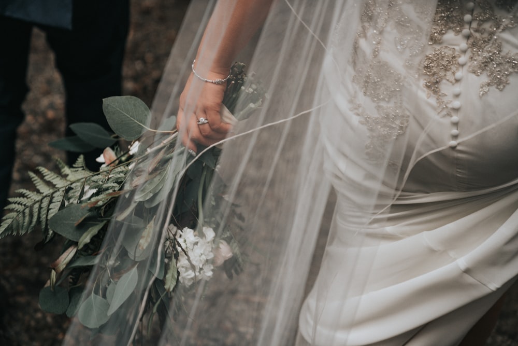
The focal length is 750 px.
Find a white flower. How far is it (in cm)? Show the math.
Position in the image: (195, 255)
Edge pixels: (190, 285), (204, 227)
Apparent span = √((204 − 190)² + (285 − 227)²) = 60 px
Real span ≈ 10.1 cm
Distance = focal length × real span ÷ apparent span = 750 × 10.1 ÷ 60 = 126.2 cm
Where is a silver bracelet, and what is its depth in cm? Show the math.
Position in the image: (210, 80)
Edge pixels: (192, 71), (225, 81)
Apparent span = √((225 − 192)² + (81 − 71)²) = 34 px
Real span ≈ 5.6 cm
Distance = focal length × real span ÷ apparent span = 750 × 5.6 ÷ 34 = 123.5 cm
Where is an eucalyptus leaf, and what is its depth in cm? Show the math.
Position in the image: (73, 221)
Edge pixels: (48, 225), (104, 221)
Apparent span = √((104 − 48)² + (225 − 221)²) = 56 px
Real span ≈ 10.0 cm
Distance = focal length × real span ÷ apparent span = 750 × 10.0 ÷ 56 = 133.9 cm
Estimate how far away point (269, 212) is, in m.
1.269
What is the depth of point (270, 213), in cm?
126.7
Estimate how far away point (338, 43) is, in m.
1.222
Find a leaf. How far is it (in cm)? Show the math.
Position in the image: (166, 184)
Edge pixels: (150, 207), (178, 162)
Apparent span = √((178 − 150)² + (207 − 162)²) = 53 px
Real span ≈ 9.0 cm
Distance = focal length × real span ÷ apparent span = 750 × 9.0 ÷ 53 = 127.4 cm
